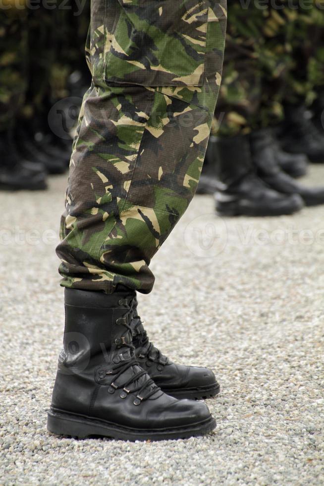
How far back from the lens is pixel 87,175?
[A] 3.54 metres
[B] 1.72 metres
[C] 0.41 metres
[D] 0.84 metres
B
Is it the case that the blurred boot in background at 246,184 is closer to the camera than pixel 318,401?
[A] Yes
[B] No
B
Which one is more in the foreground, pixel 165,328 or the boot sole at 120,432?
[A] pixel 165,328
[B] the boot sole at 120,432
B
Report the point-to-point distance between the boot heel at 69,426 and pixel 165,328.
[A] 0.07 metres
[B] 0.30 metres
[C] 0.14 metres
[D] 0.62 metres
D
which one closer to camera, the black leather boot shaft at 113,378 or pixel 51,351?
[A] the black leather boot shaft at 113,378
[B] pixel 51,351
A
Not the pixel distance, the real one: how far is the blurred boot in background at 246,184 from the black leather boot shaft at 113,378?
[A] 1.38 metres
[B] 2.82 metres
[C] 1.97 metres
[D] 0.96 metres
C
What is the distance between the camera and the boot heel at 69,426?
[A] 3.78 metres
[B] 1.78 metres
B
